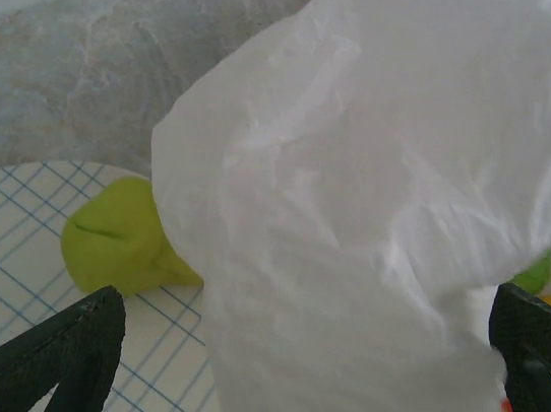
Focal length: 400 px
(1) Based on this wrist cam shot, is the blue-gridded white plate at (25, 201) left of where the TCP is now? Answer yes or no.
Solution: Yes
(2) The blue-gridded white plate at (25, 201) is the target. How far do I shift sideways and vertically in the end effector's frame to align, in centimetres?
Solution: 19.8 centimetres to the left, 7.5 centimetres down.
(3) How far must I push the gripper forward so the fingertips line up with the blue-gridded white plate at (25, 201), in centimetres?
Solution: Approx. 16.7 centimetres.
